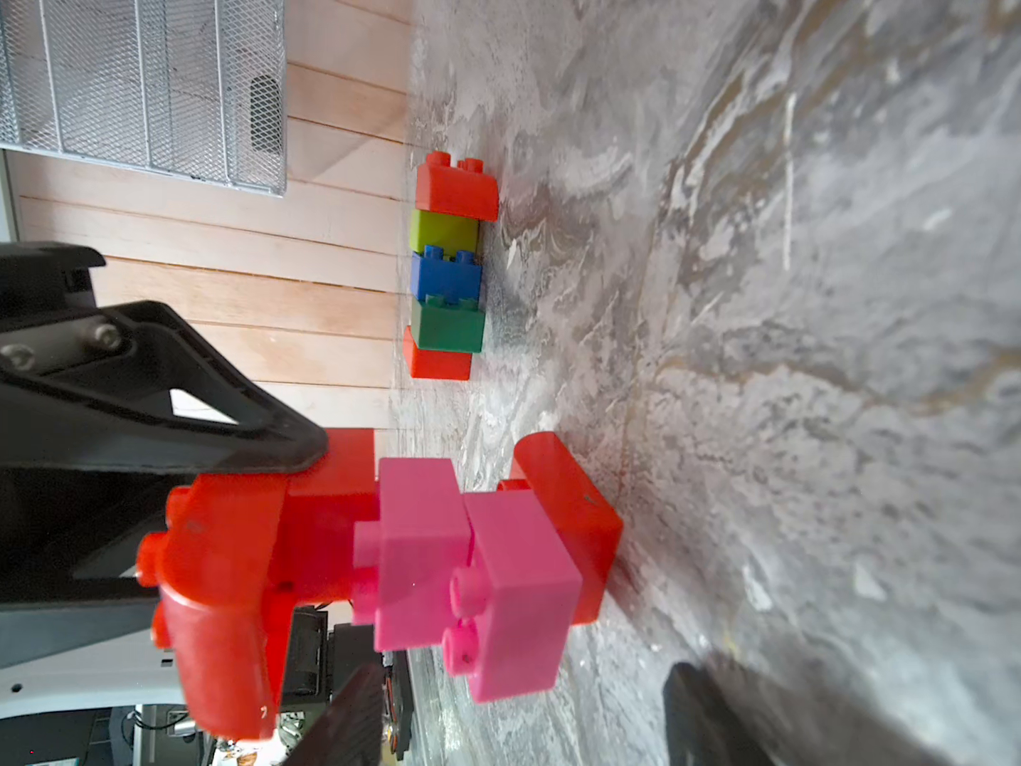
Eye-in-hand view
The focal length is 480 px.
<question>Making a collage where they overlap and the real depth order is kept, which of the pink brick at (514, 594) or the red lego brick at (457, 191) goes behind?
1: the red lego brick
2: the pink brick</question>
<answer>1</answer>
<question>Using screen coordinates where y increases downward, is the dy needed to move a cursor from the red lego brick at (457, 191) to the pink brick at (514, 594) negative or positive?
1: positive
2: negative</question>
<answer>1</answer>
